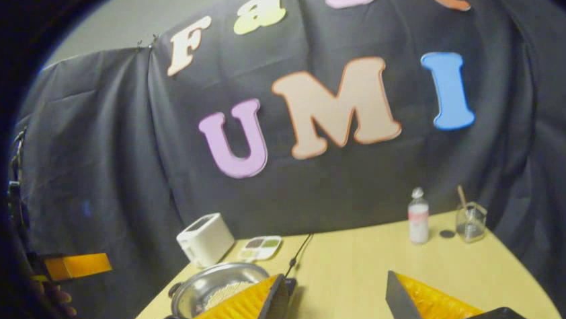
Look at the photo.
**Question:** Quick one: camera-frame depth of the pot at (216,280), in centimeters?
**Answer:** 50.6

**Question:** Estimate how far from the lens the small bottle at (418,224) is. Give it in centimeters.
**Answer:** 51.3

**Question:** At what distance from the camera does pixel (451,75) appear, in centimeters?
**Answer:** 50.9

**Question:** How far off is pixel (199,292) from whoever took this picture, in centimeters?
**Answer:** 45.6

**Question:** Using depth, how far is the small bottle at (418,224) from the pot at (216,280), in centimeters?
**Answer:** 62.3

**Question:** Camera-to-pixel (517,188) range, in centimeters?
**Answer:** 46.8

